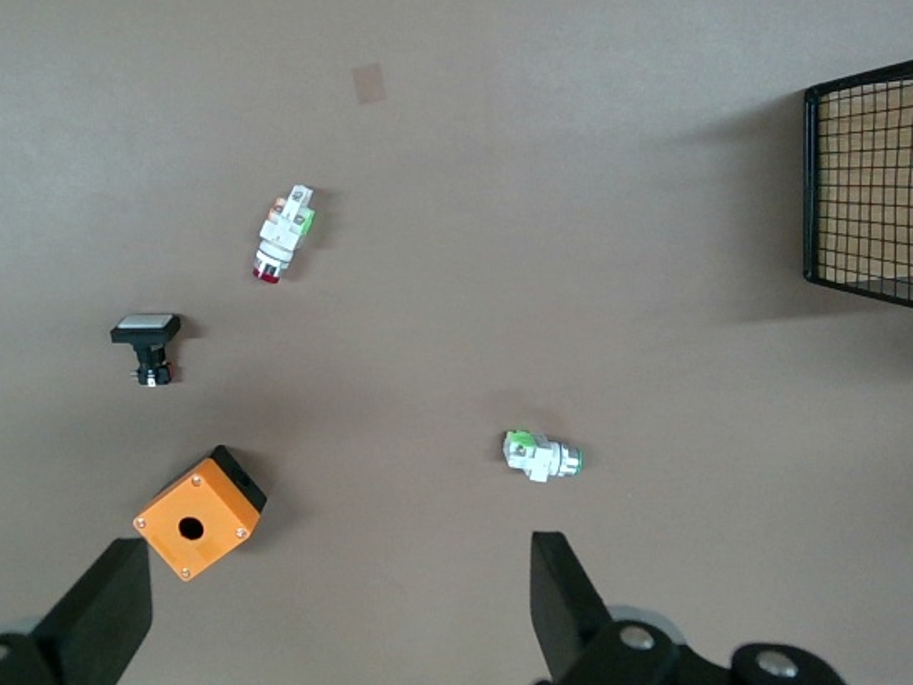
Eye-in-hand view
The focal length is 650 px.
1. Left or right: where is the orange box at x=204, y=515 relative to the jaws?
left
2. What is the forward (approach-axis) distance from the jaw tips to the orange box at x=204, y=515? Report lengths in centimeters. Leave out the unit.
36.3
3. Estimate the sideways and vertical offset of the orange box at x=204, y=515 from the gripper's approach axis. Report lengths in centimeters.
14.2 to the left, 14.6 down
